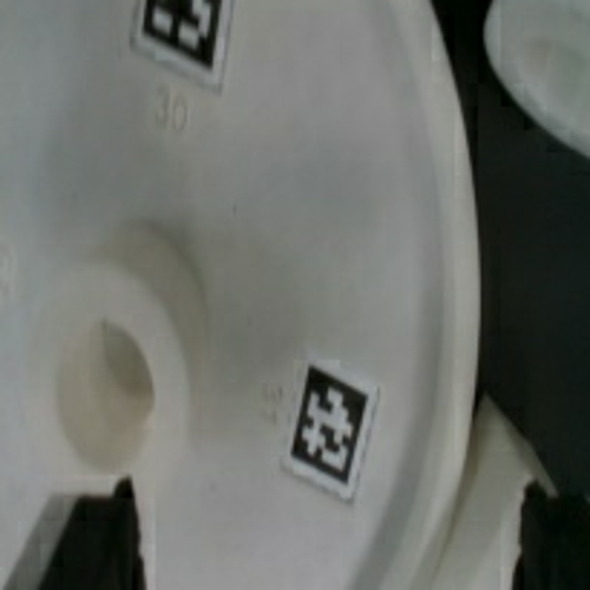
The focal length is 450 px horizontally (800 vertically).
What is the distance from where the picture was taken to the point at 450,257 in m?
0.127

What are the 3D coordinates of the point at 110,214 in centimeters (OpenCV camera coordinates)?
(-5.4, -1.3, 13.4)

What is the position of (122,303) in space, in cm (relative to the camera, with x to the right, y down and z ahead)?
(-5.1, 0.1, 13.4)

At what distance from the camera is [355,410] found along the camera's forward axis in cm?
14.6

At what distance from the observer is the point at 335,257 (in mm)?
137

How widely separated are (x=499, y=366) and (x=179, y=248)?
4.08 inches

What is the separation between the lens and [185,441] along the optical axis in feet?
0.472

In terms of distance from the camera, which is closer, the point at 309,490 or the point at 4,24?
the point at 4,24

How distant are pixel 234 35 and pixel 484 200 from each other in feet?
0.262

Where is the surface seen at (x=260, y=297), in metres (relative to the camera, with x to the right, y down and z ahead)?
(-0.011, 0.000, 0.139)

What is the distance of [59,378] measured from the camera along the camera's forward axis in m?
0.142

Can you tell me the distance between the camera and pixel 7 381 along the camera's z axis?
142mm

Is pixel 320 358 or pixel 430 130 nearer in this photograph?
pixel 430 130

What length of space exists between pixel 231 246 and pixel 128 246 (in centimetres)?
3.0

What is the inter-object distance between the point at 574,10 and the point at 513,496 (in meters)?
0.074

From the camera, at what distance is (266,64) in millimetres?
128

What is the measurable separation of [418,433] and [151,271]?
3.43 inches

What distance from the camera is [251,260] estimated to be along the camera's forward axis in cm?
13.7

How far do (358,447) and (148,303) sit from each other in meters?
0.070

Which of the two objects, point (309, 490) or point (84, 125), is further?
point (309, 490)

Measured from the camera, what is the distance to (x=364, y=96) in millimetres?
129
